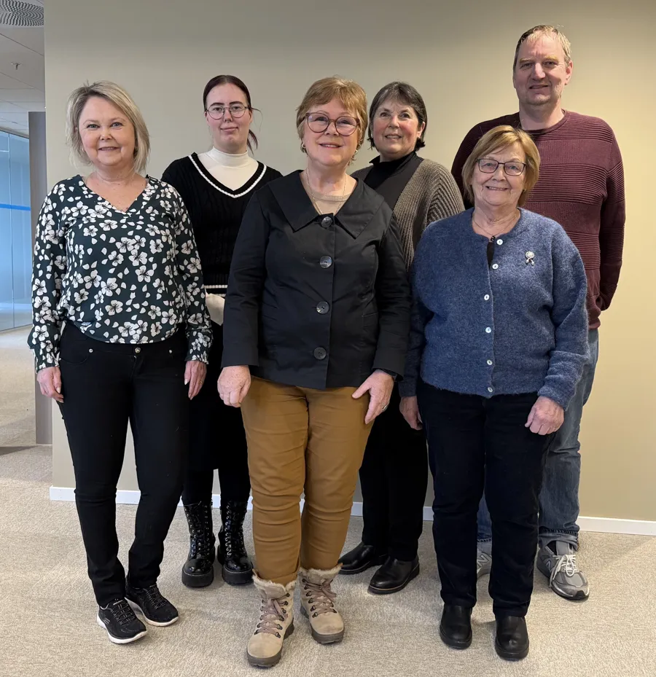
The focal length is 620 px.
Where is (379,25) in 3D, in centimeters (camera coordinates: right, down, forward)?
(22, -135, 267)

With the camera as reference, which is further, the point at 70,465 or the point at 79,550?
the point at 70,465

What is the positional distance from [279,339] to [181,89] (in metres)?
1.62

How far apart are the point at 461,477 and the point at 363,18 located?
6.55ft

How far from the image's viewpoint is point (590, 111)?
8.59 ft

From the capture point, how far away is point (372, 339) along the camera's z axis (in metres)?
1.81

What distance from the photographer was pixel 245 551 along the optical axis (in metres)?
2.34

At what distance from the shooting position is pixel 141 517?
74.9 inches

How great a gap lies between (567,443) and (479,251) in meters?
1.03

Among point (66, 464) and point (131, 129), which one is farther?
point (66, 464)

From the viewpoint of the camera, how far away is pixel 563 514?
2.40 m

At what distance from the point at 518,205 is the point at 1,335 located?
26.7 feet

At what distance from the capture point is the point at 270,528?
1.82 m

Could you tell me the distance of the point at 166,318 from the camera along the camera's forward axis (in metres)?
1.80

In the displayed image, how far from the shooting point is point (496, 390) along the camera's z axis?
1.75 m

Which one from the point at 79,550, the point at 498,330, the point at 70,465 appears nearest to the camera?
the point at 498,330

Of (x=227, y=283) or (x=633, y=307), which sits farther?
(x=633, y=307)

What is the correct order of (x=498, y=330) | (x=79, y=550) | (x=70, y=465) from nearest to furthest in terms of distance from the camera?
(x=498, y=330) → (x=79, y=550) → (x=70, y=465)

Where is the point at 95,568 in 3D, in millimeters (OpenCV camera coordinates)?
(-709, 702, 1883)

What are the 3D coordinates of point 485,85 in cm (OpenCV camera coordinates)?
(68, -109, 267)

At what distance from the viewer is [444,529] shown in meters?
1.90

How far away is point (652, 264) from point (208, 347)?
1947 millimetres

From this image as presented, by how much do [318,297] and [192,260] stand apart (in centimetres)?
47
